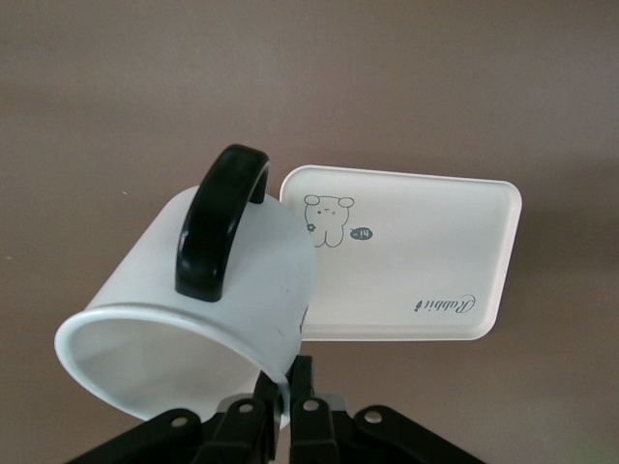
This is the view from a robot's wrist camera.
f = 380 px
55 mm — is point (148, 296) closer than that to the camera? no
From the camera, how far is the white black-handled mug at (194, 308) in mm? 131
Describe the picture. A black gripper holds the rim of a white mug with a black handle, tilted over a brownish surface beside a white rectangular tray with a cartoon animal on it.
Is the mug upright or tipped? The mug is tipped, with its open end angled down toward the gripper.
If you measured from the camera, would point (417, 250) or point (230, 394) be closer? point (230, 394)
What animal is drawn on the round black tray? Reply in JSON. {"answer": "a cartoon bear-like animal", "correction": "the tray is white and rectangular, not round and black"}
